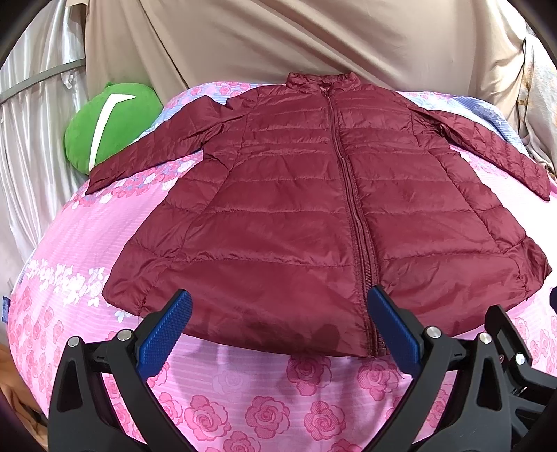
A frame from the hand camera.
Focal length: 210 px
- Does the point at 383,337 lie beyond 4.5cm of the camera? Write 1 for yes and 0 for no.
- 1
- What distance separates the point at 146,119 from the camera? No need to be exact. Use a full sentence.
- The depth of the point at 146,119 is 50cm.
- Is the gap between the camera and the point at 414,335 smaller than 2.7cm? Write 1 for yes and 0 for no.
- 0
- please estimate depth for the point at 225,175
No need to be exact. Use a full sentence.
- Measured from the camera, the point at 225,175 is 30cm away.
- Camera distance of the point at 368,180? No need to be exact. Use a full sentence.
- The camera is separated from the point at 368,180 by 26cm.
